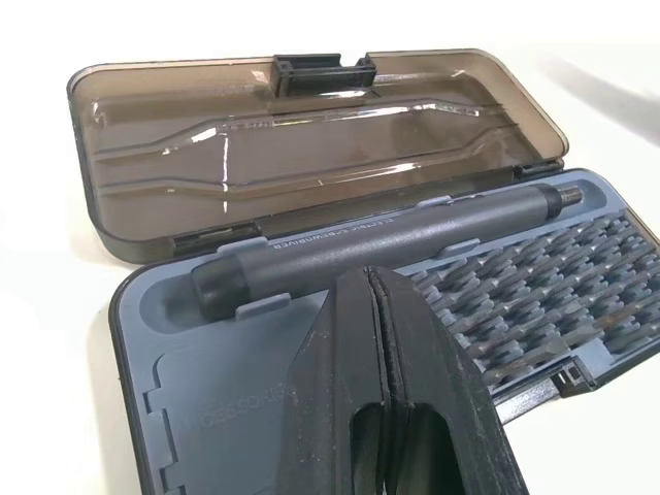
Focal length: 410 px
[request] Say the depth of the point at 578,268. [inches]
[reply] 6.7 in
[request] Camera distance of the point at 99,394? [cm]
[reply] 10.3 cm
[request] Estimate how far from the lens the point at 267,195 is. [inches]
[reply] 6.1 in
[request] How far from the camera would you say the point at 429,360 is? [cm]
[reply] 6.6 cm
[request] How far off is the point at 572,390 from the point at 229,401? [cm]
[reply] 11.3 cm
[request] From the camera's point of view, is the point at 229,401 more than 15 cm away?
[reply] No
